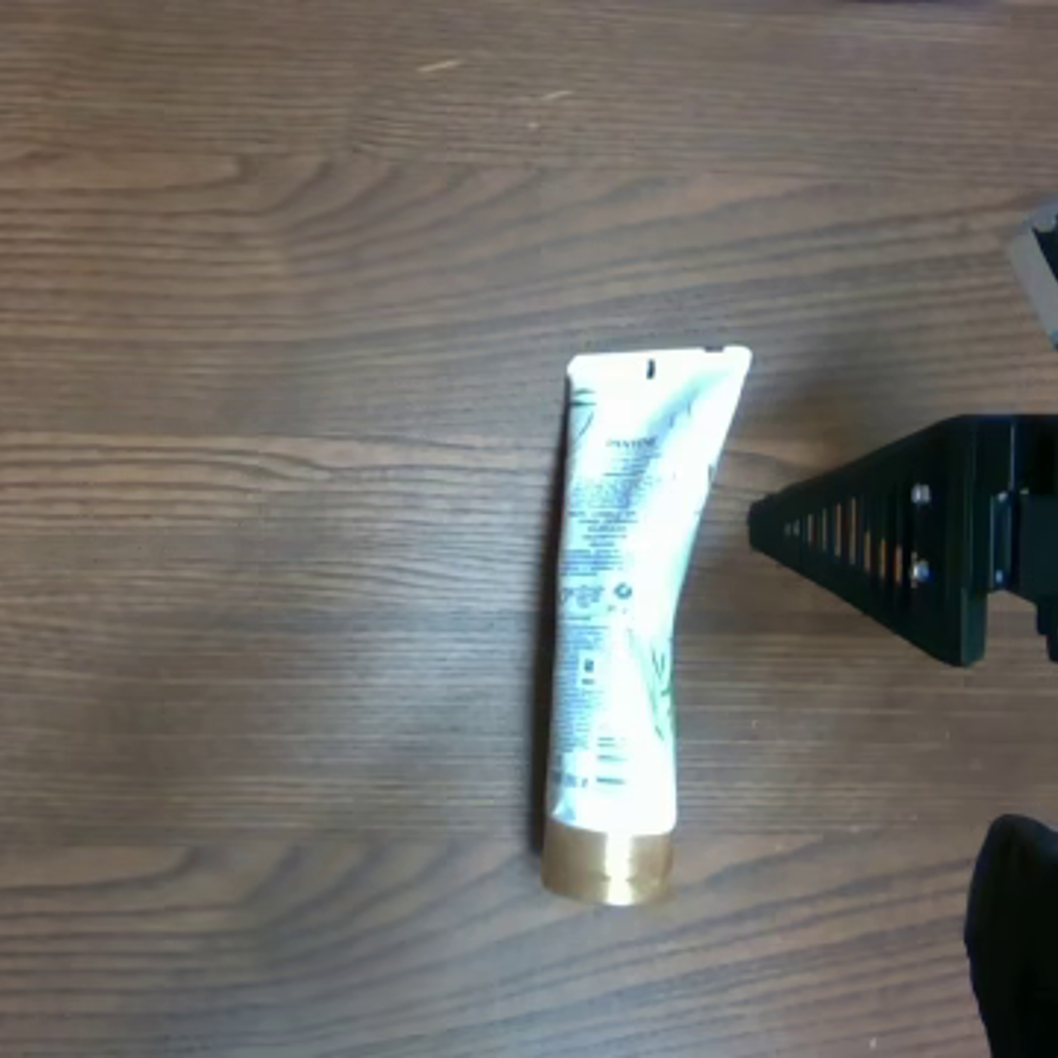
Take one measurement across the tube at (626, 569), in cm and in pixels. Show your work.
True size ≈ 21.1 cm
Edges: (574, 899), (661, 350)
Apparent size = √((661 − 574)² + (899 − 350)²) = 556 px
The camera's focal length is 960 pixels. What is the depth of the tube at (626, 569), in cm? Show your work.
Distance = focal length × true size / apparent size = 960 × 21.1 / 556 = 36.4 cm
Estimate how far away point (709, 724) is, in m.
0.392
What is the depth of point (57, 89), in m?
0.407
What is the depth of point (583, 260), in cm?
41.4
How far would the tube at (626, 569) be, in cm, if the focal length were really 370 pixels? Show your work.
Distance = focal length × true size / apparent size = 370 × 21.1 / 556 = 14.0 cm
